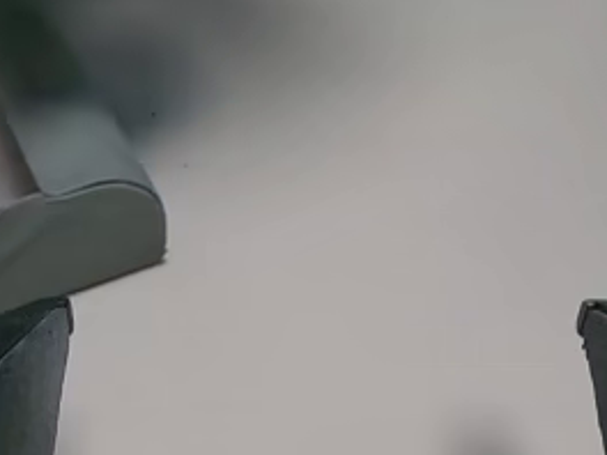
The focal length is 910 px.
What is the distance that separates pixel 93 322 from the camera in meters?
0.173

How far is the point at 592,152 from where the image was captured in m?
0.209

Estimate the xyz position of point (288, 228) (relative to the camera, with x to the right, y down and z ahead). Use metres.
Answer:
(-0.003, 0.000, 0.191)

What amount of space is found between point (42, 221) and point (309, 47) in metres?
0.104

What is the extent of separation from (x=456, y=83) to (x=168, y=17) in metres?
0.081

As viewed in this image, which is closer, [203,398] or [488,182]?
[203,398]

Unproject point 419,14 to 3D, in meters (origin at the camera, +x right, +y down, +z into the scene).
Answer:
(0.031, -0.058, 0.251)

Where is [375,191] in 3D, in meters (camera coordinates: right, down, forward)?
(0.016, -0.008, 0.199)

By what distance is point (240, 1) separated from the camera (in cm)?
25.7

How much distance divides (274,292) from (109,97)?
7.8cm

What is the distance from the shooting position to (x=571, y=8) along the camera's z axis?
253mm

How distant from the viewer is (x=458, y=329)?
17.2 centimetres

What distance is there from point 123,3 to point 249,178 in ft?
0.276

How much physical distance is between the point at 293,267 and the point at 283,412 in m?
0.035

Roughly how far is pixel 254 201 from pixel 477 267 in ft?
0.163

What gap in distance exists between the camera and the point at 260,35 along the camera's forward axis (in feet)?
0.801

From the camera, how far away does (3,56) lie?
7.56 inches

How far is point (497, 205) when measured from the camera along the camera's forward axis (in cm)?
19.6

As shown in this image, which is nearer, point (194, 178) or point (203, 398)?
point (203, 398)

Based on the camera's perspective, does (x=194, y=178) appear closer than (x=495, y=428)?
No

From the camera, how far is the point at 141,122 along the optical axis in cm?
21.8
